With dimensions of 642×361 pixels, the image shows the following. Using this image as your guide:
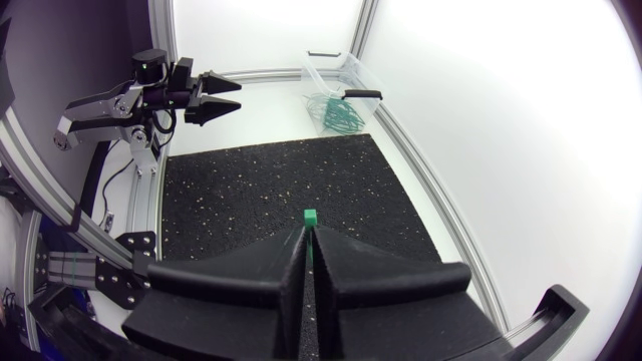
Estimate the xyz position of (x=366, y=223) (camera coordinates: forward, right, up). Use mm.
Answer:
(487, 122, -120)

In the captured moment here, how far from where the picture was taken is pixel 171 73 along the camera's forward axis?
332mm

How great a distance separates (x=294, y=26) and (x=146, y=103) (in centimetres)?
59.6

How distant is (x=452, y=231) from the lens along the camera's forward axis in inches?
19.82

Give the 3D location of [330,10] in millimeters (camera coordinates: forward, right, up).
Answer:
(691, 70, 584)

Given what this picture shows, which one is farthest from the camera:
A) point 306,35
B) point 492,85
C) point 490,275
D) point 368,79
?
point 306,35

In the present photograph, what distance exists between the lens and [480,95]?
41.3cm

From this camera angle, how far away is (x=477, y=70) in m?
0.401

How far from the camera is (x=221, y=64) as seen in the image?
2.428ft

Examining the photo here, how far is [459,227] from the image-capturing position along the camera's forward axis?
0.487m

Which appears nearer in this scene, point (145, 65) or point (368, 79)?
point (145, 65)

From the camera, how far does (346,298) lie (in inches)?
1.43

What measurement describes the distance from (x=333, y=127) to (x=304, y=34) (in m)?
0.407

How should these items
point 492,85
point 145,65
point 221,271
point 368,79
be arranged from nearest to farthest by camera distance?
point 221,271
point 145,65
point 492,85
point 368,79

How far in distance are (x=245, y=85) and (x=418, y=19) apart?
2.118 feet

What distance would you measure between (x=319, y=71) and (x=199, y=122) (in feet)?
2.080

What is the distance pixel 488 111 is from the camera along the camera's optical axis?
40.4 centimetres

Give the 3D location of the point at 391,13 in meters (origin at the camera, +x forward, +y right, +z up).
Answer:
(0.626, 0.280, 0.545)

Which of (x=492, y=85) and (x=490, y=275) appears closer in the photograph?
(x=492, y=85)

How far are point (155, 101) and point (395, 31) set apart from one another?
736mm

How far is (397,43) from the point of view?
64.8 cm

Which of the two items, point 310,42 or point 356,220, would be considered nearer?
point 356,220

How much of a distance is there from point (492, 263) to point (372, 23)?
0.900 meters
